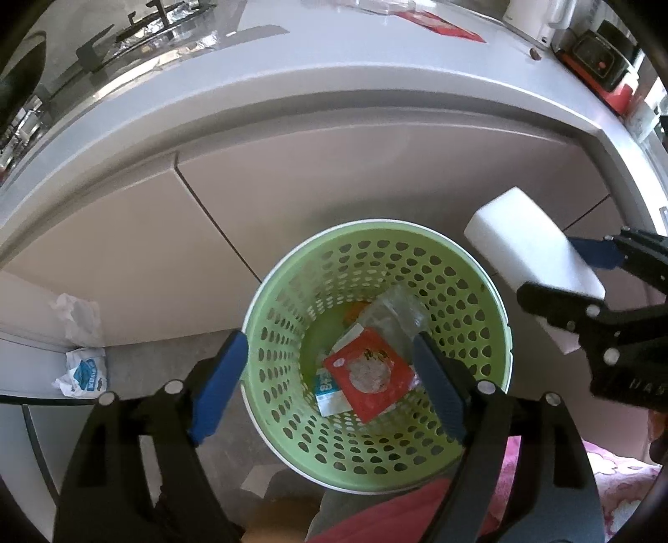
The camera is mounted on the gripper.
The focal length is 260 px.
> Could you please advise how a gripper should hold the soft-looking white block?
Gently, without squeezing too hard
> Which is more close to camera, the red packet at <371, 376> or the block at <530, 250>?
block
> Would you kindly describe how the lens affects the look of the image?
The wide-angle lens makes straight edges, such as the counter's, look strongly curved.
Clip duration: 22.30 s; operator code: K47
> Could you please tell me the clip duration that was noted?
22.30 s
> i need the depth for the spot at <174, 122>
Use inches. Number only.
4.3
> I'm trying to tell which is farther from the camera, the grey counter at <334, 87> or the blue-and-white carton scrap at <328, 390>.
blue-and-white carton scrap
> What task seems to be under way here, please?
Someone seems to be using grippers to put items into a bin.
